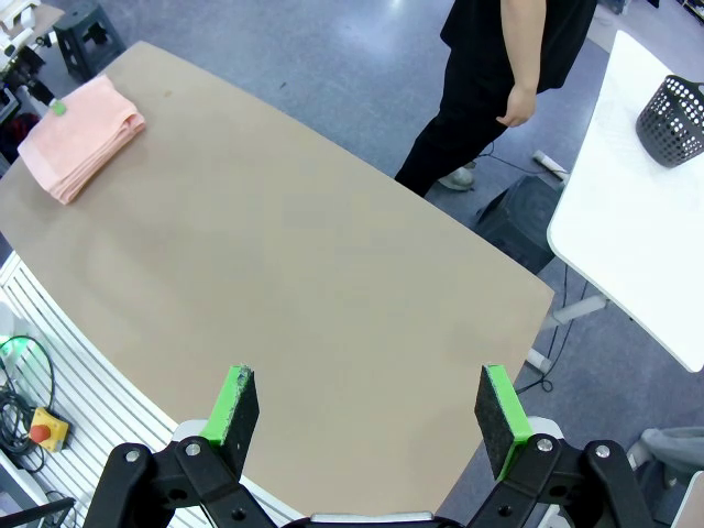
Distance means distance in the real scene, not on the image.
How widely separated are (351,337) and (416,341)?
113 mm

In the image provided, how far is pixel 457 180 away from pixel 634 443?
5.288ft

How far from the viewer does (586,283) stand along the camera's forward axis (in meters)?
1.750

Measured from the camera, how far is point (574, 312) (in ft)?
3.428

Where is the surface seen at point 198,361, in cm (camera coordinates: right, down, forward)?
(-26.2, 15.4, 62.5)

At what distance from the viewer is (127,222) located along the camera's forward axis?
683 millimetres

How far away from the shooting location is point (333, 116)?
73.95 inches

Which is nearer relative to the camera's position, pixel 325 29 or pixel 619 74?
pixel 619 74

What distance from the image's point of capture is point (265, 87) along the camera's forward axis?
1.904 m

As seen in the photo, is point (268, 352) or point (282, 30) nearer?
point (268, 352)

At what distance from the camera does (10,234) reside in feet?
2.111

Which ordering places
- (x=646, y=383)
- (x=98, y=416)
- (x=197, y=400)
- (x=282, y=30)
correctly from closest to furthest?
(x=197, y=400) < (x=98, y=416) < (x=646, y=383) < (x=282, y=30)

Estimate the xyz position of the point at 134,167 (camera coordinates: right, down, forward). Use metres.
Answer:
(-0.454, -0.213, 0.720)

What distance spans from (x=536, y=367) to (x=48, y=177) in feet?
5.949

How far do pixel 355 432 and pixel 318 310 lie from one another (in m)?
0.216

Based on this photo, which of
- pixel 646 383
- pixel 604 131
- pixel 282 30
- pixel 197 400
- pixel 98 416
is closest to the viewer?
pixel 197 400

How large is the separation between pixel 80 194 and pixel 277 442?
63.9 centimetres

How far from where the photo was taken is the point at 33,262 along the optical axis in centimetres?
63.5

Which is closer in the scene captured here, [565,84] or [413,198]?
[413,198]

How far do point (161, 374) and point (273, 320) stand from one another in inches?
8.69

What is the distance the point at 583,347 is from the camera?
1634 millimetres

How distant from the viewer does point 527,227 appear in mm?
1319

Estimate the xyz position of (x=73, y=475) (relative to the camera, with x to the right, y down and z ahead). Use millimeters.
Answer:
(-625, 458, 640)
